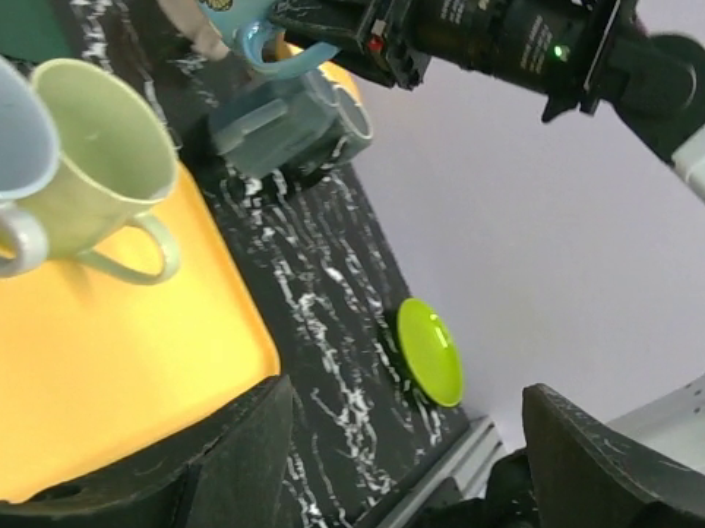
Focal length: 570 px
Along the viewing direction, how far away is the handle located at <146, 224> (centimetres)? Its depth is about 32.8 centimetres.
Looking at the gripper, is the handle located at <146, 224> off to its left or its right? That's left.
